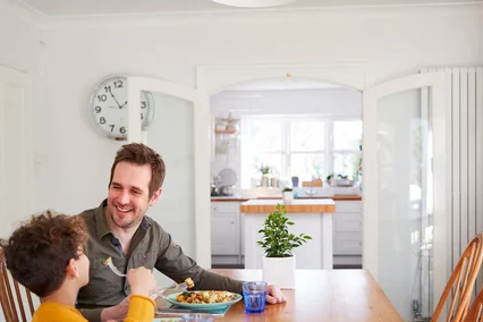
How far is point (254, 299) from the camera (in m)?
2.174
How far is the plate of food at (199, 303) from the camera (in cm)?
226.4
